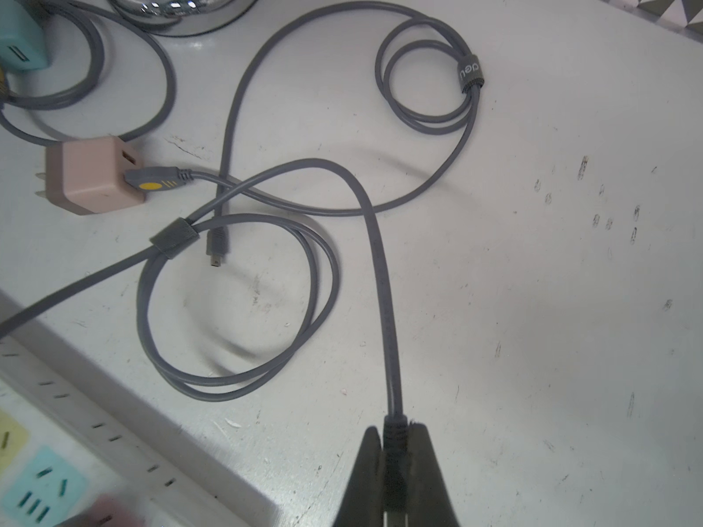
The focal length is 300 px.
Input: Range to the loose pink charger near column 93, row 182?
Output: 21.0 cm, roughly.
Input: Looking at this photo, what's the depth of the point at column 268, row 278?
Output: 22.1 cm, roughly.
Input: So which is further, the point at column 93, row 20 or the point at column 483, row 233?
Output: The point at column 93, row 20.
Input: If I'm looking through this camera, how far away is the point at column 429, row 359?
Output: Roughly 20.6 cm.
